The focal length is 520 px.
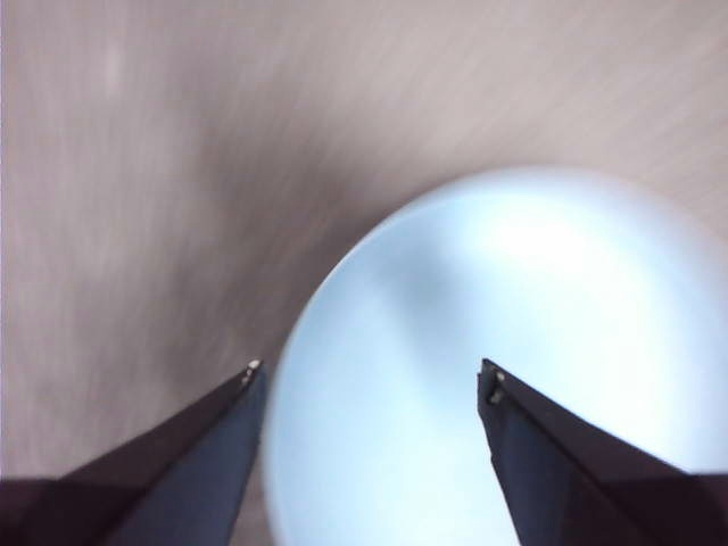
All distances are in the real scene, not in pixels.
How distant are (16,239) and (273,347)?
13.2 centimetres

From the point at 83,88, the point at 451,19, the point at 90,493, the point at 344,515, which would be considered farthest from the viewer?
the point at 451,19

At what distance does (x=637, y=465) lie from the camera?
0.08 metres

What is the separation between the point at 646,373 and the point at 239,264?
0.20 m

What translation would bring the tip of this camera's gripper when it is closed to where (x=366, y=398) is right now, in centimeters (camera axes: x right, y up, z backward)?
(-0.4, -2.6, -10.8)

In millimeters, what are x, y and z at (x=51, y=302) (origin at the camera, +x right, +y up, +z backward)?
(-147, -13, -238)

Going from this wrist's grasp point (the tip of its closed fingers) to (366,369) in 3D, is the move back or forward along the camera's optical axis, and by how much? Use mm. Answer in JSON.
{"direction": "forward", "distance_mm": 110}

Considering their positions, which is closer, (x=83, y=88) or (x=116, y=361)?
(x=116, y=361)

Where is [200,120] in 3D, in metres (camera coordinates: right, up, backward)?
(-0.088, 0.079, -0.266)

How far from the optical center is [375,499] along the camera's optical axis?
0.728 ft

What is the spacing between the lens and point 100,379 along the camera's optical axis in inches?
9.10

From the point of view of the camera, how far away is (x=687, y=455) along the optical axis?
0.23 metres

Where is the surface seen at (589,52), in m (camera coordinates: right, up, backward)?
(0.120, 0.123, -0.288)

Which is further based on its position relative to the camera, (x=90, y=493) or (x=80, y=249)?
(x=80, y=249)

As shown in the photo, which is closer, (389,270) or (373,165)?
(389,270)

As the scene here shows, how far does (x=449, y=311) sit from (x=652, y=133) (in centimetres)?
15.2

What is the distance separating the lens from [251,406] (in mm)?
115

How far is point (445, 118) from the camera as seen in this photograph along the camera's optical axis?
0.27 m

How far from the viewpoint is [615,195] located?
26.9 cm

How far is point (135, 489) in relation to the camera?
74 millimetres

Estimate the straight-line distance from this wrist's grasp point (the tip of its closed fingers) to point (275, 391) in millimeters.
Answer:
101

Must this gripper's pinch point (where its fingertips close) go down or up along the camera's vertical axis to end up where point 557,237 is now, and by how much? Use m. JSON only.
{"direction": "up", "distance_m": 0.047}

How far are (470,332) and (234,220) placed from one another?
126mm

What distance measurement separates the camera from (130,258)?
0.25 metres

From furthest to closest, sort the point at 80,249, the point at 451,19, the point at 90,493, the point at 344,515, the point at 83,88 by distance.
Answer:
the point at 451,19
the point at 83,88
the point at 80,249
the point at 344,515
the point at 90,493

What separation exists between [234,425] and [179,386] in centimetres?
14.0

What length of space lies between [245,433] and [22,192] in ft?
0.70
